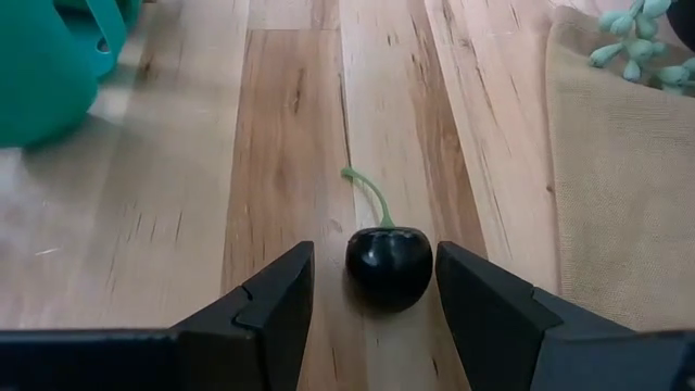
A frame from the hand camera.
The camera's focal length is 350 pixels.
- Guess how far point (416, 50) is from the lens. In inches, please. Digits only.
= 6.4
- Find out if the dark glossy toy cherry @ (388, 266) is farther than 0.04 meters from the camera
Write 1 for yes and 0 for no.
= 1
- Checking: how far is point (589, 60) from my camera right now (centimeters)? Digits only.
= 15.7
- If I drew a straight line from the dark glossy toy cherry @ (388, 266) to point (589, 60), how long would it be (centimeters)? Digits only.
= 14.0
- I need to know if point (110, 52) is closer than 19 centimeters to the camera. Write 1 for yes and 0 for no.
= 1
